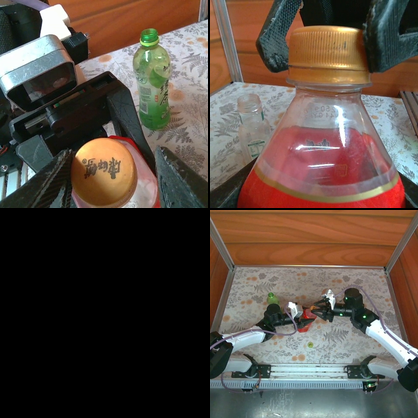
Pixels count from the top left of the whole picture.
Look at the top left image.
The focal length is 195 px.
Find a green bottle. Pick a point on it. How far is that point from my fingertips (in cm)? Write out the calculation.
Where the fingertips would meet: pixel (114, 157), depth ≈ 9.6 cm
Green bottle: pixel (151, 78), depth ≈ 32.7 cm
Ahead = object depth - fingertip depth = 32.7 - 9.6 = 23.1 cm
Right of the fingertips ≈ 6.7 cm
Down from the fingertips ≈ -5.6 cm
Straight-line distance = sqrt(ahead^2 + right^2 + down^2) = sqrt(23.1^2 + 6.7^2 + (-5.6)^2) = 24.7 cm
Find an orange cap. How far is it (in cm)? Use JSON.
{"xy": [104, 172], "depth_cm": 8.1}
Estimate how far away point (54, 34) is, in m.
0.126
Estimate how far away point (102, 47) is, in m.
0.757
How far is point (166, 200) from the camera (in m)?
0.080
